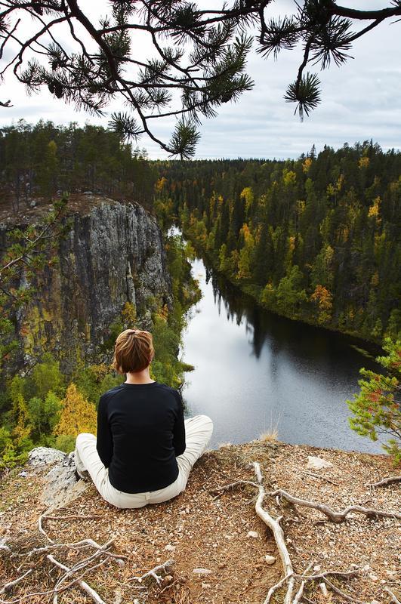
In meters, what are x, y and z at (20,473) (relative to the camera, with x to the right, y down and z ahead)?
(-2.23, 2.12, 5.27)

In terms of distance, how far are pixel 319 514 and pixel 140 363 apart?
212 cm

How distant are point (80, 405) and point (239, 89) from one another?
25757mm

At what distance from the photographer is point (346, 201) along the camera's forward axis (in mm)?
68812

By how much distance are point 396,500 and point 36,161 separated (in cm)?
3545

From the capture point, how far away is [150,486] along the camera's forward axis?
3.67 m

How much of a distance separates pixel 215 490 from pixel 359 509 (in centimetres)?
132

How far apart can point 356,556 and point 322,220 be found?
206ft

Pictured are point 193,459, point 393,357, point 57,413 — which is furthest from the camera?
point 57,413

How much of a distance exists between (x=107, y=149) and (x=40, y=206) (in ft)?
31.4

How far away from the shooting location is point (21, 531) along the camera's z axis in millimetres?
3721

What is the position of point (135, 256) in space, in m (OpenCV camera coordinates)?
(-6.02, -4.23, 39.56)

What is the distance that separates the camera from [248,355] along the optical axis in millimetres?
35969

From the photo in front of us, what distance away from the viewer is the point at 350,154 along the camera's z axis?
78750 millimetres

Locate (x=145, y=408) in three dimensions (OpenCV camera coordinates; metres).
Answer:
(-0.45, 0.86, 3.46)

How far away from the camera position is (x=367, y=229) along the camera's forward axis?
57.5 metres

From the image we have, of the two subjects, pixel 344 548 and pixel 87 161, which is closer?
pixel 344 548

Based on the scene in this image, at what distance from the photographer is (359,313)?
45.4 meters

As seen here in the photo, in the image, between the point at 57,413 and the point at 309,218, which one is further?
the point at 309,218

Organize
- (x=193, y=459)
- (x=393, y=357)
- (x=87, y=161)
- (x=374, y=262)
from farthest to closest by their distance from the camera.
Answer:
(x=374, y=262) → (x=87, y=161) → (x=393, y=357) → (x=193, y=459)

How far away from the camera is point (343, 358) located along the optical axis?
1441 inches

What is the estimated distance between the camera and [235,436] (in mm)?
23438
